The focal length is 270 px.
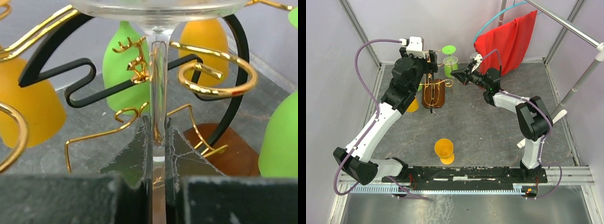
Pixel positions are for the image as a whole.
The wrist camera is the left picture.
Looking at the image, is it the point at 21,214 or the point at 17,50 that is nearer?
the point at 21,214

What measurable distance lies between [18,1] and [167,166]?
2.058ft

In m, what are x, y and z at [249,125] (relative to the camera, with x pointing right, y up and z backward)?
(0.172, -0.024, -0.455)

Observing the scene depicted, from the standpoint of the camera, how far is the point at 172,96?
0.552m

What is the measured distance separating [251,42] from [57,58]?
466 mm

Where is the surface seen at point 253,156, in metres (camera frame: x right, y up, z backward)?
(0.157, -0.067, -0.402)

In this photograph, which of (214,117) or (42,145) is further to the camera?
(42,145)

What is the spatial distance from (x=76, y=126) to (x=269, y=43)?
0.415m

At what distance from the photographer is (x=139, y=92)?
0.313 metres

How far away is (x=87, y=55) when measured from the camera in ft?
2.312

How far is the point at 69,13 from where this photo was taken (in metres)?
0.198

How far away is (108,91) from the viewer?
261 millimetres

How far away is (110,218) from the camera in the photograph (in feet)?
0.107

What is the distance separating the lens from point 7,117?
307 mm

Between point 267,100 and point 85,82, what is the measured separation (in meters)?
0.370

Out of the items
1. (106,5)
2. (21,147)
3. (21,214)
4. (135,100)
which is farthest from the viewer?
(135,100)

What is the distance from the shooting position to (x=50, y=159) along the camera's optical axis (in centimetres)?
49.6

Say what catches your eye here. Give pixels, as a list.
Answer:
- clear wine glass (158, 0)
